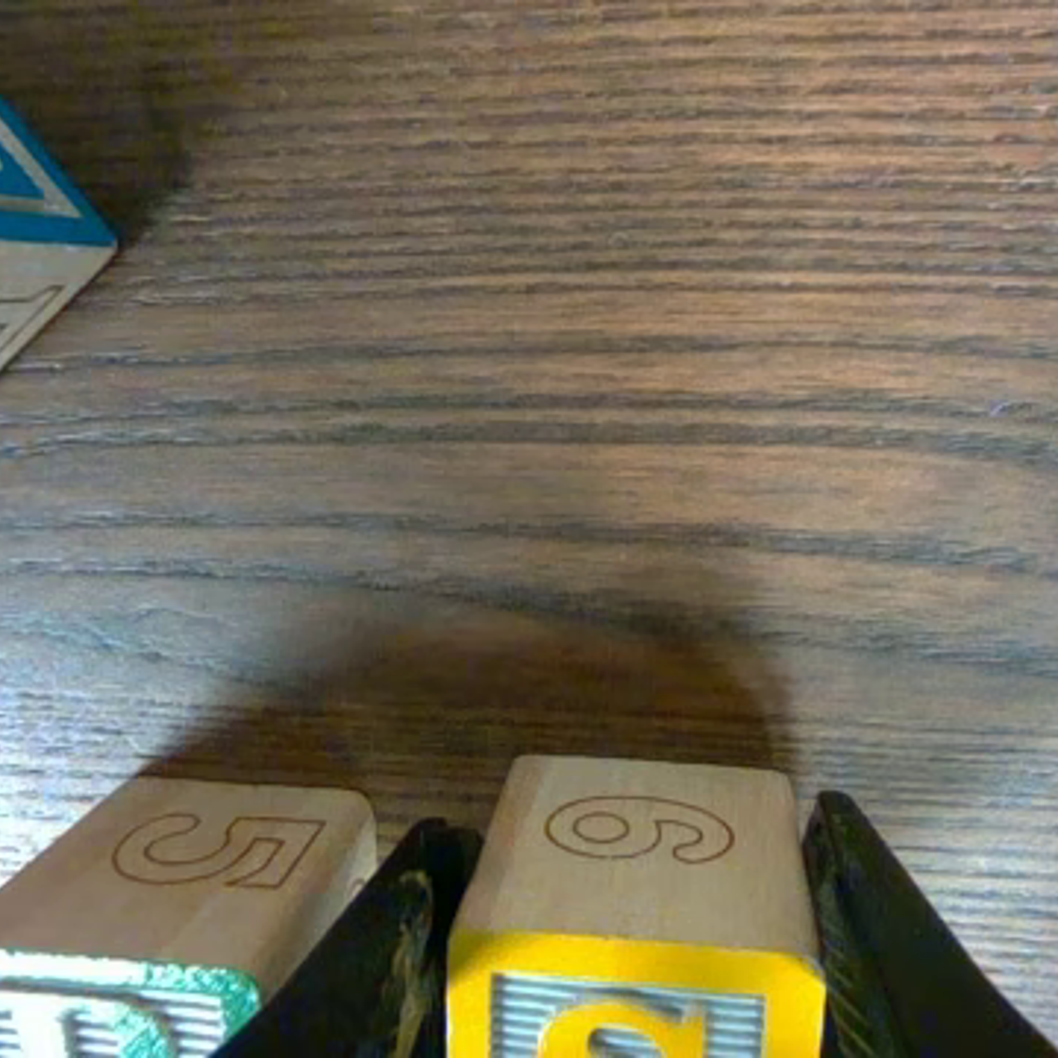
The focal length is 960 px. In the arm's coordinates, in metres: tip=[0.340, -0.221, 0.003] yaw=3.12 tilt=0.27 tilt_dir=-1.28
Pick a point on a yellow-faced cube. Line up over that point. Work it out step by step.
Yellow-faced cube: at (639, 930)
Where the gripper would land: (600, 868)
Gap right in the image ≈ 0.005 m
Gap up in the image ≈ 0.008 m, after correcting for the viewing angle (in raw pixels, the point is below the landing spot)
Image right, in the arm's axes = (cos(yaw), sin(yaw)) = (cos(3.12), sin(3.12)) = (-1.000, 0.022)
Image up, in the arm's axes = (-sin(yaw), cos(yaw)) = (-0.022, -1.000)
Move = gap right × image right + gap up × image up = 0.005 × (-1.000, 0.022) + 0.008 × (-0.022, -1.000) = (-0.005, -0.008) m
Goal = tip + move = (0.340, -0.221) + (-0.005, -0.008) = (0.335, -0.229) m
Length of the move = √((-0.005)² + (-0.008)²) = 0.009 m
Lined up already (within 0.02 m)? 0.009 < 0.02, so yes
